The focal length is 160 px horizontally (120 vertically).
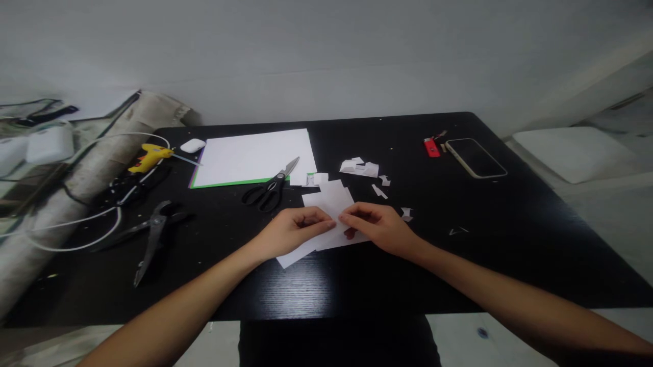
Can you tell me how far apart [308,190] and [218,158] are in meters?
0.273

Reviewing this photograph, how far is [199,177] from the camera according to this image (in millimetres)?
394

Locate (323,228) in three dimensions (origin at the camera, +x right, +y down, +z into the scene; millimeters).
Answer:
(7, 94, 246)

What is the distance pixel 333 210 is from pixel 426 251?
6.60 inches

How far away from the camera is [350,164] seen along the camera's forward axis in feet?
1.262

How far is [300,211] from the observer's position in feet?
0.827

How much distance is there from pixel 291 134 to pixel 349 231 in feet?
1.247

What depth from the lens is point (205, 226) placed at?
1.079 feet

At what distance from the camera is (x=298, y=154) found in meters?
0.417

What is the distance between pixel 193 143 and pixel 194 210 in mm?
254

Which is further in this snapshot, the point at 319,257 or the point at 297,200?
the point at 319,257

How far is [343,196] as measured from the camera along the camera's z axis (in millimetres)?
346

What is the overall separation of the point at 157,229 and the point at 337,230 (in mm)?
347

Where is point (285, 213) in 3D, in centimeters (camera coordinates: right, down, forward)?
(-5.1, 6.4, 24.8)

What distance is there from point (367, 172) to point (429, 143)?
21.3 centimetres

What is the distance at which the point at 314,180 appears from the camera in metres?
0.367

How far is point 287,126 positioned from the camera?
129.2 centimetres

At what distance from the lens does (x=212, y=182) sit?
38.0 cm

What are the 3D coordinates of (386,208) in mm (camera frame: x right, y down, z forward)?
(105, 54, 251)
